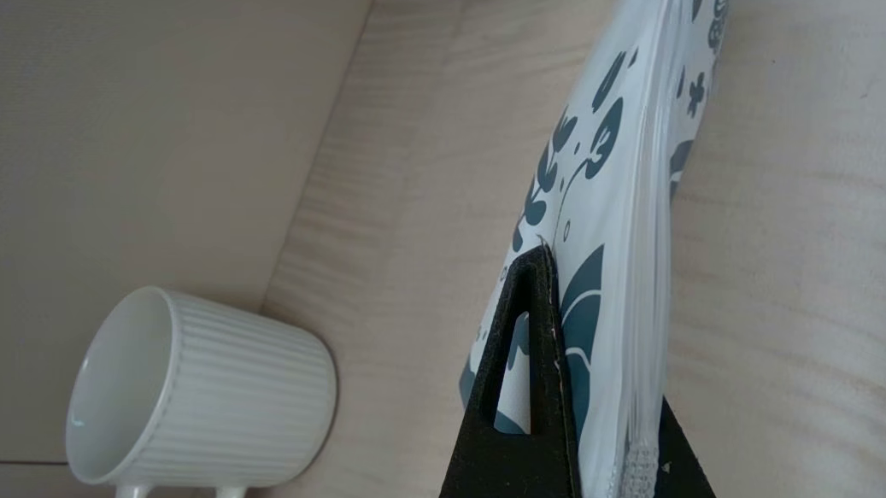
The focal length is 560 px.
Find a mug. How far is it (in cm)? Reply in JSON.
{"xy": [205, 395], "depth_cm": 24.5}
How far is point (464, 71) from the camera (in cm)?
34.1
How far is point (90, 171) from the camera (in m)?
0.307
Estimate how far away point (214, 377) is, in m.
0.249
